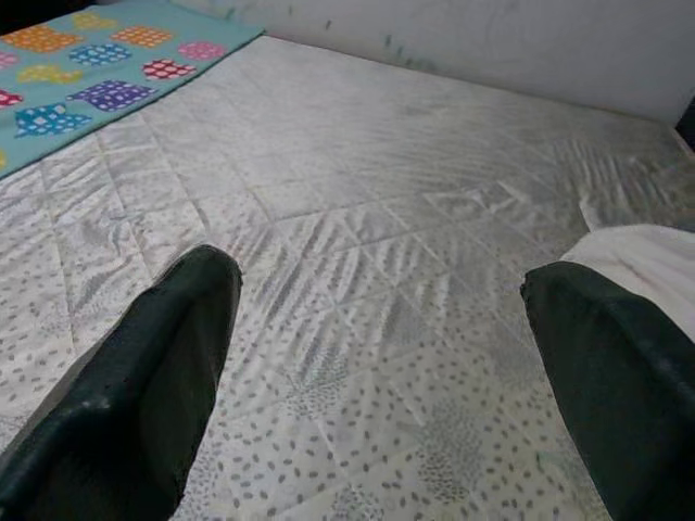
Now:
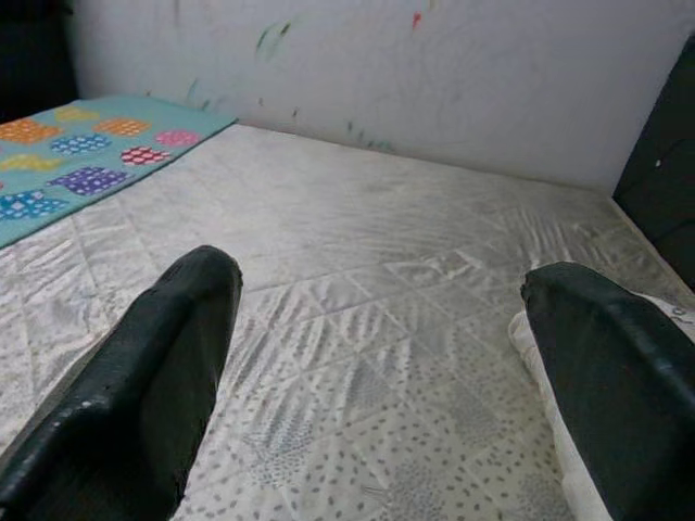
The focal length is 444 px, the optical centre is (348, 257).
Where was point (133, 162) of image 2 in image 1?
[156, 76]
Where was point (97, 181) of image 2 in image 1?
[119, 96]
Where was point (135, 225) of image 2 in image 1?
[161, 144]
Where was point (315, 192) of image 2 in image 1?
[349, 114]
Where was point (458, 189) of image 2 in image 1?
[504, 115]
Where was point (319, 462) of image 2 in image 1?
[355, 397]
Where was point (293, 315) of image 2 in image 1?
[327, 245]
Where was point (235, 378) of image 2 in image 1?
[268, 308]
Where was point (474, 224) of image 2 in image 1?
[519, 154]
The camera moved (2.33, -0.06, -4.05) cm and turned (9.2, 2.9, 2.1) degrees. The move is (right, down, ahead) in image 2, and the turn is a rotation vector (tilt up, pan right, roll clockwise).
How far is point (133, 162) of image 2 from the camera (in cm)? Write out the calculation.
Same point in image 1: (156, 76)
Lens distortion: small
Corrected for the turn = (156, 76) rotated by (-9.2, -2.9, -2.1) degrees = (134, 159)
Parallax in y = 159 - 162 = -3 px, too small to triangulate
Depth by eye ≈ 112.8 cm
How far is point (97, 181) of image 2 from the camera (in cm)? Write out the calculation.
Same point in image 1: (119, 96)
Lens distortion: small
Corrected for the turn = (119, 96) rotated by (-9.2, -2.9, -2.1) degrees = (96, 178)
Parallax in y = 178 - 181 = -3 px, too small to triangulate
Depth by eye ≈ 101.3 cm
